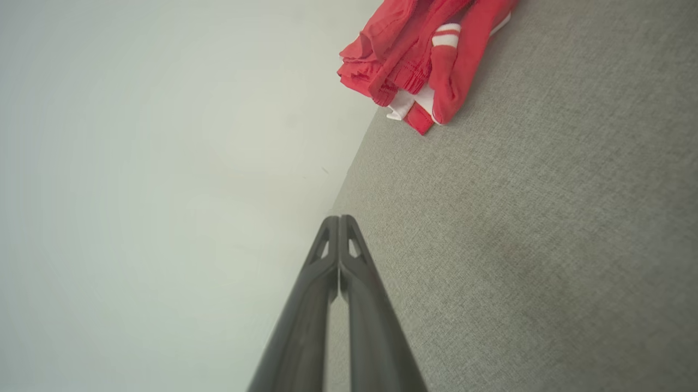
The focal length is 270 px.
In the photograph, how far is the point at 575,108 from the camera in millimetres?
143

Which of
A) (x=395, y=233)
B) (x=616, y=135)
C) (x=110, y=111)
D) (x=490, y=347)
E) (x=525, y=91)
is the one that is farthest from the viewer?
(x=110, y=111)

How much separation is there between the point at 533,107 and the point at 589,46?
0.041 m

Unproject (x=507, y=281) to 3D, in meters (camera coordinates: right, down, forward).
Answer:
(0.089, 0.037, 0.150)

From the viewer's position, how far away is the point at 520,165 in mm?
164

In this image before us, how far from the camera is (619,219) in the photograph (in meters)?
0.113

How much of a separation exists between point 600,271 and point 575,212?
31mm

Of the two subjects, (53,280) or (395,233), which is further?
(53,280)

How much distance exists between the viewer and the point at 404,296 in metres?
0.223

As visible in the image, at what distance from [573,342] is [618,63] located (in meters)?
0.140

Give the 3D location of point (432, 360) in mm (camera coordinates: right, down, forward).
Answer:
(55, 98, 180)

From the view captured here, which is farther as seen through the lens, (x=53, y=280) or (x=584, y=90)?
(x=53, y=280)

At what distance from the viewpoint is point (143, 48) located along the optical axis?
424mm

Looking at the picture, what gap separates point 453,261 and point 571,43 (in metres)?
0.154

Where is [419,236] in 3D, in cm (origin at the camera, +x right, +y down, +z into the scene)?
(6.0, 1.8, 23.2)

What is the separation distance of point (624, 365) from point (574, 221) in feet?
0.209

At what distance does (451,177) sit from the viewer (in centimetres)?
21.8

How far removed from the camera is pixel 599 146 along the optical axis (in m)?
0.128

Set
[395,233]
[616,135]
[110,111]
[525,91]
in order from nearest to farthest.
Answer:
[616,135]
[525,91]
[395,233]
[110,111]

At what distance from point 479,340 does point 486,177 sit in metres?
0.106

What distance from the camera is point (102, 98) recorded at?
42.3 cm

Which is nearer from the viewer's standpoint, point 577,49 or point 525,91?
point 577,49

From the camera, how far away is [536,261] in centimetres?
13.9
